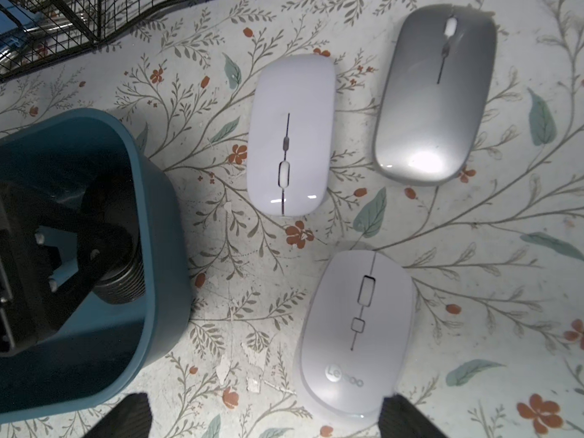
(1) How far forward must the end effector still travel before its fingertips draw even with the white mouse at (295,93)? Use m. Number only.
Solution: 0.155
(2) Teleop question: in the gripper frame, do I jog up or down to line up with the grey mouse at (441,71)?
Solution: up
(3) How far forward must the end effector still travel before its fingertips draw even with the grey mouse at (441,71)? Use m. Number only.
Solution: 0.134
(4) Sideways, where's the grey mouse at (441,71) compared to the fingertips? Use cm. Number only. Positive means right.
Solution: 10.2
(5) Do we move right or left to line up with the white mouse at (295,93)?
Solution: right
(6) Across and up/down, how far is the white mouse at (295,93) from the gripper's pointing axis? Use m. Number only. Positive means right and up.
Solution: [0.016, 0.089]
